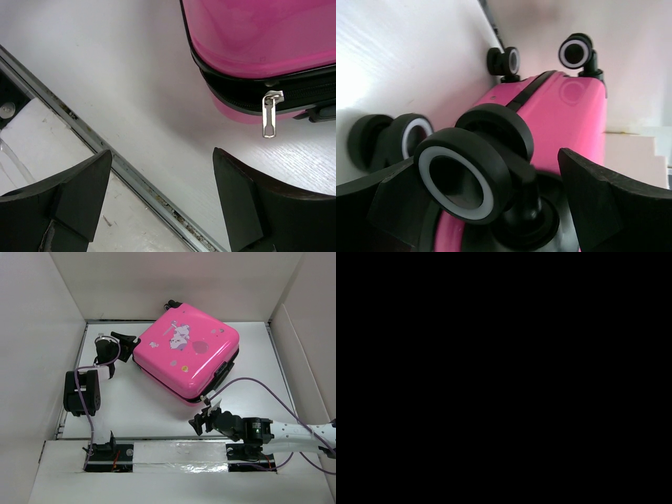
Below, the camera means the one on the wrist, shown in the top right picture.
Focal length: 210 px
Input: Give me the depth of pixel [388, 59]. Measure in m. Format: JSON
Output: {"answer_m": 0.20}
Input: How much distance separates the camera from pixel [509, 189] in m? Format: JSON
Output: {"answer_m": 0.10}
Input: Please tell me the depth of pixel [417, 32] as seen from the camera. Measure in m. Format: JSON
Output: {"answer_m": 0.23}
